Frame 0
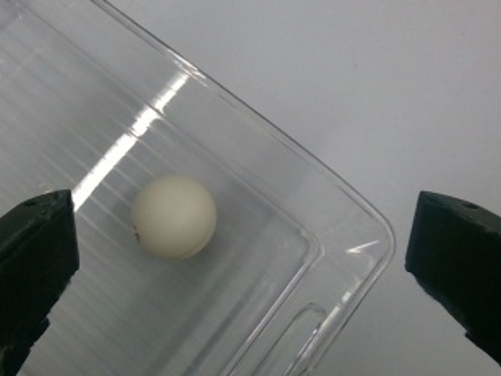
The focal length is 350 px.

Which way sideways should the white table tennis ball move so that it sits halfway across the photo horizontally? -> right
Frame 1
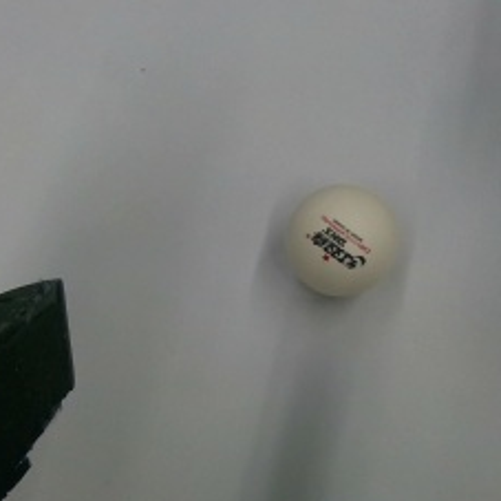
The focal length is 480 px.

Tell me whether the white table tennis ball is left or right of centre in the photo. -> right
